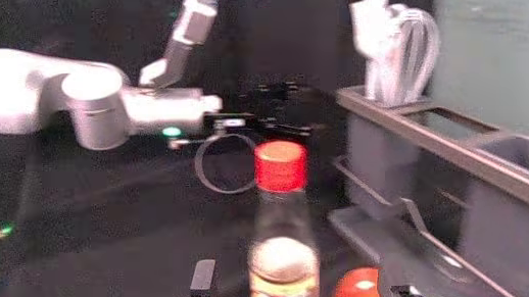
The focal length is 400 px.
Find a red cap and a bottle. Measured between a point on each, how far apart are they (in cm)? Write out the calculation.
Red cap: at (281, 160), depth ≈ 24.3 cm
Bottle: at (283, 257), depth ≈ 25.4 cm
Gap across the image ≈ 6.3 cm
Depth gap = 25.4 - 24.3 = 1.1 cm
Distance = √(gap across the image² + depth gap²) = √(6.3² + 1.1²) = 6.4 cm
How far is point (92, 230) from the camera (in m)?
0.466
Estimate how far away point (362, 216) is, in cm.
45.9
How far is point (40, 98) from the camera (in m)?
0.441
